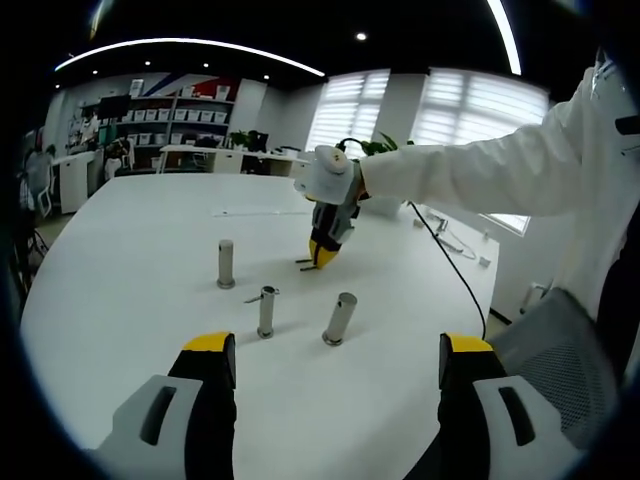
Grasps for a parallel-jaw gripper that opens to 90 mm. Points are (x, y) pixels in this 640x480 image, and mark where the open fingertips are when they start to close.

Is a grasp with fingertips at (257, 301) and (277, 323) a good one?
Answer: Yes

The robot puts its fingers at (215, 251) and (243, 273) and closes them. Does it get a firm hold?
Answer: Yes

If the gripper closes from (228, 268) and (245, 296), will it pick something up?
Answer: No

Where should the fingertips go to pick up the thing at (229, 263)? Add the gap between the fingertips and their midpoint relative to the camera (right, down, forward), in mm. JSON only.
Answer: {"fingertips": [[210, 263], [240, 264]], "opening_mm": 41, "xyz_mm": [-141, 26, 252]}

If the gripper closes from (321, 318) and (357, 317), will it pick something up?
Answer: Yes

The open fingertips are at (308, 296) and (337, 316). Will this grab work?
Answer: No

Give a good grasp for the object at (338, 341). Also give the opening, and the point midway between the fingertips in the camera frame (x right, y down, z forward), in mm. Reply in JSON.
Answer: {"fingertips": [[322, 312], [358, 326]], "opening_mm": 42, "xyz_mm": [8, 82, 219]}

